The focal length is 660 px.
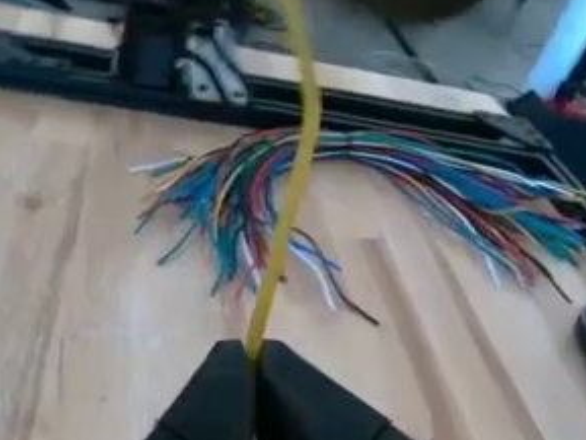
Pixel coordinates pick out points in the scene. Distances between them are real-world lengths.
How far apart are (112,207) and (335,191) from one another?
0.175 metres

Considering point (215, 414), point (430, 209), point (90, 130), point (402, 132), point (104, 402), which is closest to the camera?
point (215, 414)

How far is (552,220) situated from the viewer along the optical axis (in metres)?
0.543

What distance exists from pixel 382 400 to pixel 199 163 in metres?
0.214

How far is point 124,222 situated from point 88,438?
0.538 ft

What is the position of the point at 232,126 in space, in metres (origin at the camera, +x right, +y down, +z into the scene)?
(-0.051, -0.076, 0.546)

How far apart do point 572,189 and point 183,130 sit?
32.2 cm

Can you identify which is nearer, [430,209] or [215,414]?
[215,414]

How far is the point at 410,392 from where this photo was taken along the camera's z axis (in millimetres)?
361

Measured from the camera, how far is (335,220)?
47.8cm

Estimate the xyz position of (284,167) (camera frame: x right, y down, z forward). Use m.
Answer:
(-0.008, -0.039, 0.507)

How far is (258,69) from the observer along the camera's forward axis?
631 millimetres

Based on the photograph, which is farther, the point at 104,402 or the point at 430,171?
the point at 430,171

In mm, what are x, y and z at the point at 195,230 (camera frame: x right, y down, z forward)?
(-63, 6, 420)

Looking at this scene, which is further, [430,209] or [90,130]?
[430,209]

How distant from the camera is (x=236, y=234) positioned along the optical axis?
41.7 centimetres

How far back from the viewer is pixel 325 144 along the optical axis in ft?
1.780

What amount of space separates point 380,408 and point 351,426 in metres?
0.282

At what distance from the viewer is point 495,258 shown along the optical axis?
1.629 ft

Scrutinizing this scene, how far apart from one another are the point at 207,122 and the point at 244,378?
0.472m

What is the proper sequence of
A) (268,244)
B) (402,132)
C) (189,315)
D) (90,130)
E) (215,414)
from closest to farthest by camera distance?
(215,414) → (189,315) → (268,244) → (90,130) → (402,132)

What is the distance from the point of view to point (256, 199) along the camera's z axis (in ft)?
1.481

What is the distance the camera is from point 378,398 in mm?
349
